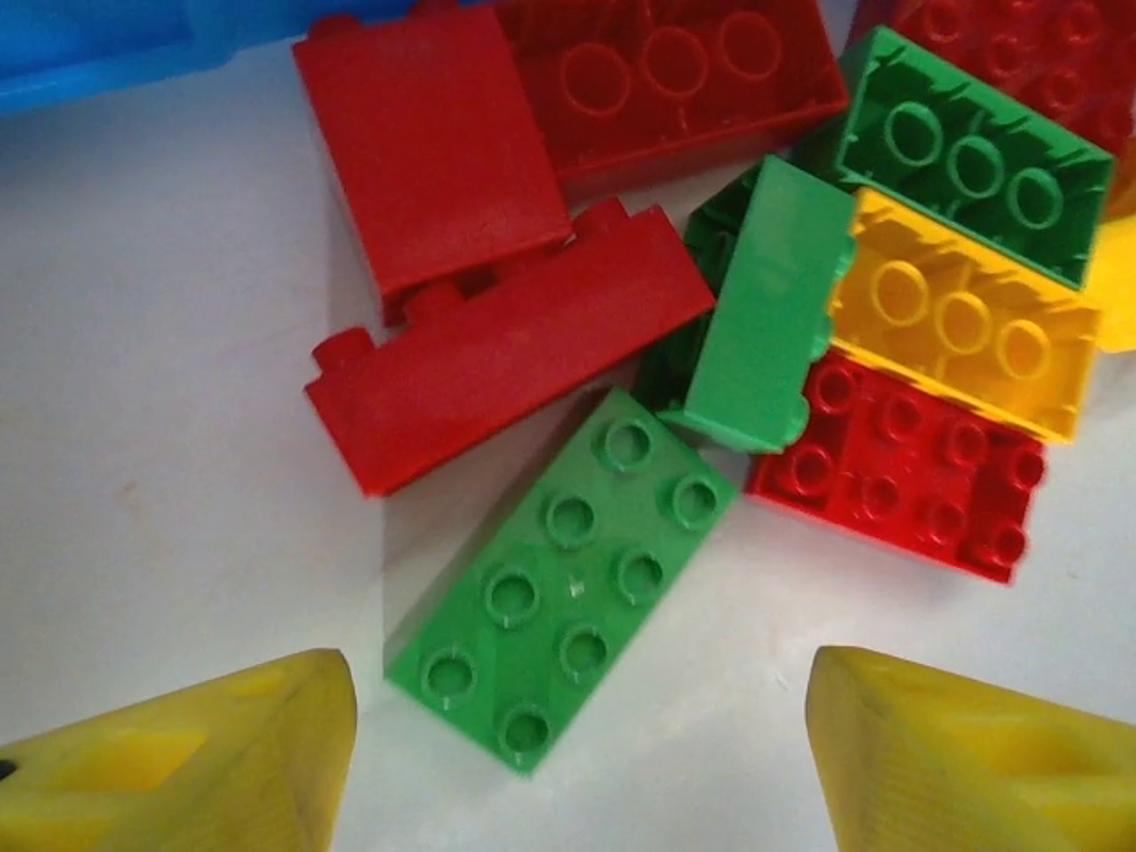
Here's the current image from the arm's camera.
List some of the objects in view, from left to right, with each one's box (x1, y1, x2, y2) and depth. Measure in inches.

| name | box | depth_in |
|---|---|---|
| red toy brick | [295, 7, 572, 325] | 4.1 |
| red toy brick | [307, 201, 714, 495] | 4.0 |
| green toy brick | [387, 390, 737, 772] | 4.7 |
| red toy brick | [497, 0, 847, 201] | 4.8 |
| green toy brick | [635, 156, 856, 453] | 4.7 |
| red toy brick | [747, 353, 1045, 582] | 5.4 |
| green toy brick | [793, 27, 1115, 291] | 5.5 |
| yellow toy brick | [831, 188, 1100, 442] | 5.5 |

